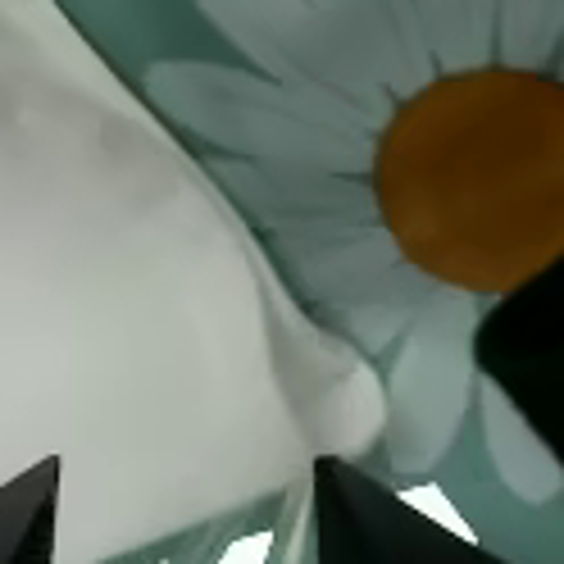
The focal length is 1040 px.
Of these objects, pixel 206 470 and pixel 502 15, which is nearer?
pixel 502 15

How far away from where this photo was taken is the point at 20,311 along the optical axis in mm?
219

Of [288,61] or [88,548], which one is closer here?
[288,61]

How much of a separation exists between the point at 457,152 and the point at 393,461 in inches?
2.68

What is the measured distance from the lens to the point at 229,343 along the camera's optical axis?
204 mm

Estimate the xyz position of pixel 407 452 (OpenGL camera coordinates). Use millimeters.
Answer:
(24, -33, -204)

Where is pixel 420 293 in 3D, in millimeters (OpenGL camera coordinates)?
(24, -2, -184)

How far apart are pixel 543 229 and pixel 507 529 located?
0.221 ft

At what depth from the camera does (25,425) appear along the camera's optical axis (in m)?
0.233

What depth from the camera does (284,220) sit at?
0.186 m

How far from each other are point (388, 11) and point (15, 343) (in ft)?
0.365

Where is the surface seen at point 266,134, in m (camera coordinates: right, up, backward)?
(-0.003, 0.025, -0.178)

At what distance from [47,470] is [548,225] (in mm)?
94

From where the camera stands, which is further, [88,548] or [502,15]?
[88,548]

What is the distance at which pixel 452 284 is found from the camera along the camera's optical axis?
180 millimetres

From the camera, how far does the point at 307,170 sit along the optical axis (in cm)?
17.9

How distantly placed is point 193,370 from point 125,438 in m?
0.027

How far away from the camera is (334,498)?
179mm

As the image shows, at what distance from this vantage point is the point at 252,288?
0.639 ft

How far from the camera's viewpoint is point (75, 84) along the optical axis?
186mm
